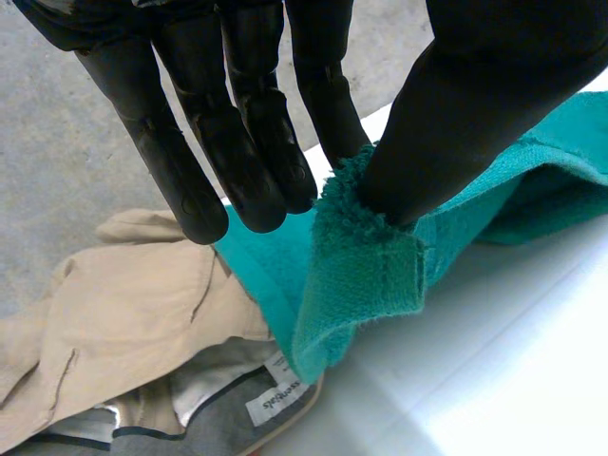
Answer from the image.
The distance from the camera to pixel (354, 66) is 73 cm.
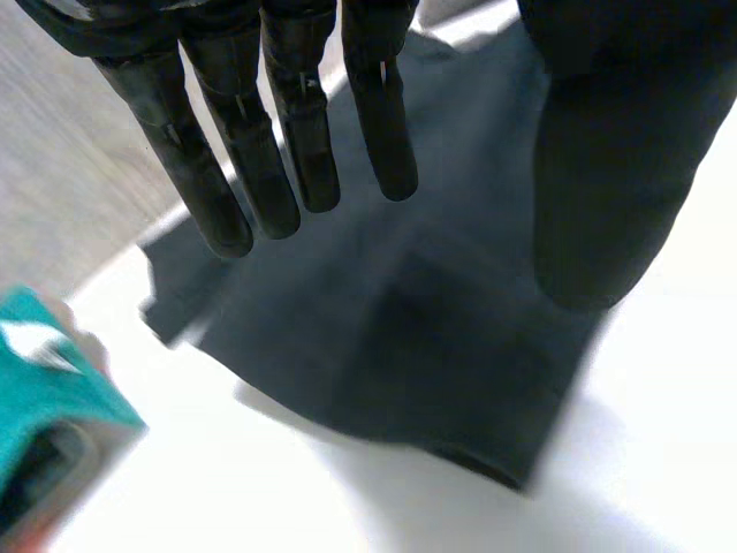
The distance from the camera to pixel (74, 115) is 64 cm.
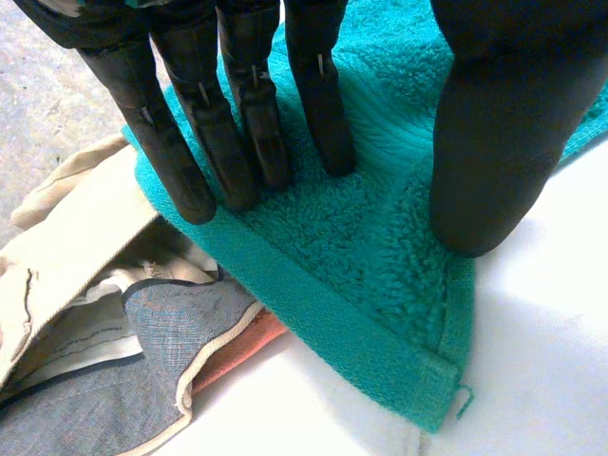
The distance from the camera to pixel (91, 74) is 54 cm.
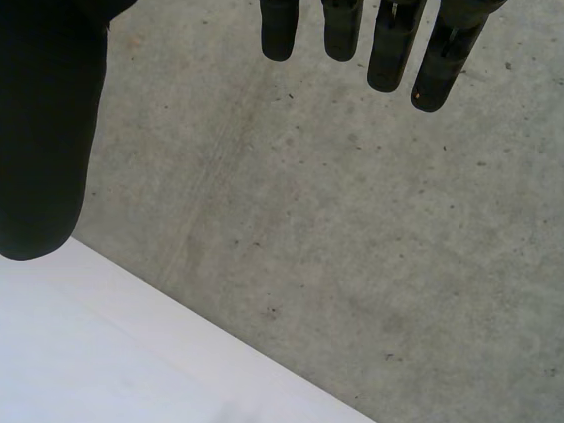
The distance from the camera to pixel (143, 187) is 74 cm.
